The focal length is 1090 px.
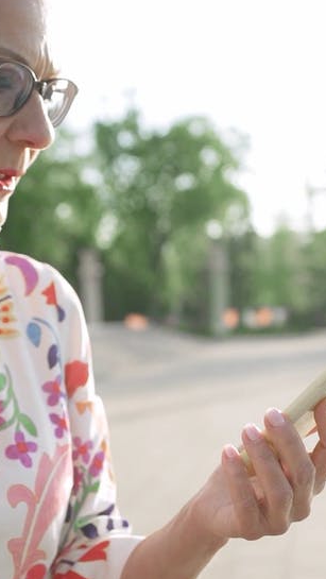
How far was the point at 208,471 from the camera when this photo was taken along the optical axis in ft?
29.8

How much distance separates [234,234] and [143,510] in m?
51.6

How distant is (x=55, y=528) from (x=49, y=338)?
29cm

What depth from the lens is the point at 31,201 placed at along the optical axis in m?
38.2

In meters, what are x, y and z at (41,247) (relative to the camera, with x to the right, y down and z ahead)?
(-4.31, -1.51, 38.88)

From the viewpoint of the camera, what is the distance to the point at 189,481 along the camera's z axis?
8.38 metres

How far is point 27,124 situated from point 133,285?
4880 cm

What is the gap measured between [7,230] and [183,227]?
44.8ft

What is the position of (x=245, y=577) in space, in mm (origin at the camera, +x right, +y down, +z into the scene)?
(428, 1486, 5577)

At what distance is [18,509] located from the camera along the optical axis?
1.43m

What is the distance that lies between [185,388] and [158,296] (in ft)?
99.0

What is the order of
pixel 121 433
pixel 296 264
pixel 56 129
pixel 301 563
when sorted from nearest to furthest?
pixel 56 129 < pixel 301 563 < pixel 121 433 < pixel 296 264

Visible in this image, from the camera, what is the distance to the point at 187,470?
352 inches

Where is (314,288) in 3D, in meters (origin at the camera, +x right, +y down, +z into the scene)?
(8.26, -0.05, 59.35)

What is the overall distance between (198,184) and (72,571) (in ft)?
161

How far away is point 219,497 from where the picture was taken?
1449 millimetres

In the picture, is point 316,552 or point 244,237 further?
point 244,237

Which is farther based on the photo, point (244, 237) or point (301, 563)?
point (244, 237)

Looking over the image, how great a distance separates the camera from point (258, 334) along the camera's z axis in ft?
168

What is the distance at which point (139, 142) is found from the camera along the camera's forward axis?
50.6 metres

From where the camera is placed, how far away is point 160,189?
50.2 m

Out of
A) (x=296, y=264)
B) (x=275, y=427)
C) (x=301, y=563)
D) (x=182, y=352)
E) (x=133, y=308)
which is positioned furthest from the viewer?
(x=296, y=264)

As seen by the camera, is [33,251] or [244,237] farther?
[244,237]
